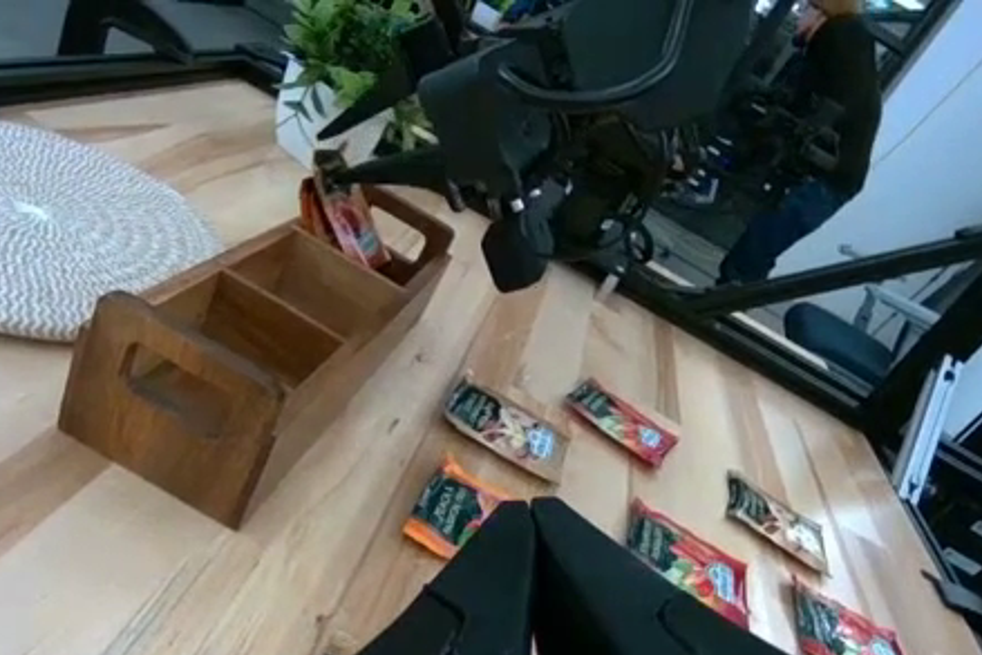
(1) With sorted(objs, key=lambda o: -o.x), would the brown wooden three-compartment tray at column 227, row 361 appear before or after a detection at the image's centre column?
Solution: after
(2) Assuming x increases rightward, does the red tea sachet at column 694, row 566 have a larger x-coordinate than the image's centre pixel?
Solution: yes
